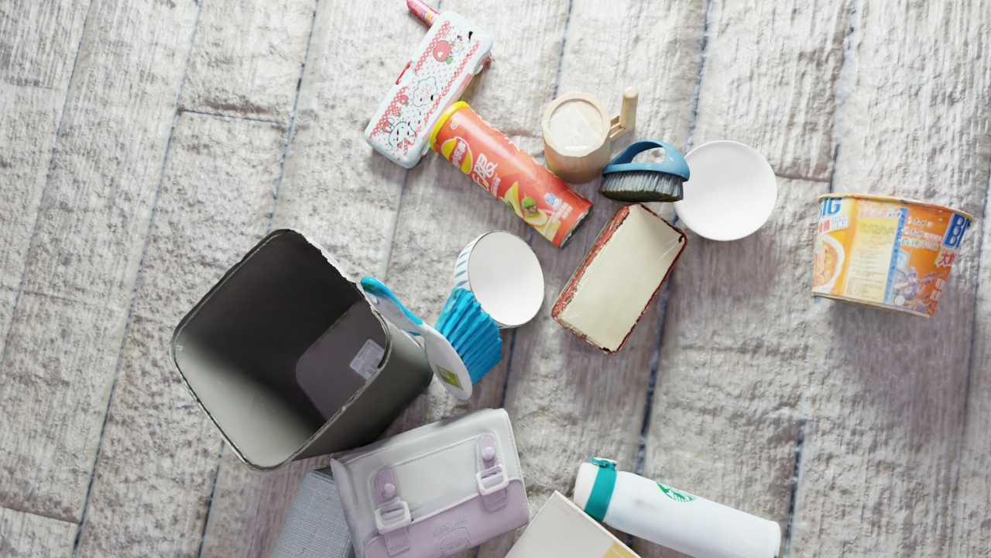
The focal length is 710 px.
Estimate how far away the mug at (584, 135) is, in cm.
85.3
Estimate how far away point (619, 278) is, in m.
0.790
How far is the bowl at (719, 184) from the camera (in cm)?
84.3
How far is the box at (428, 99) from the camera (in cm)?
90.7
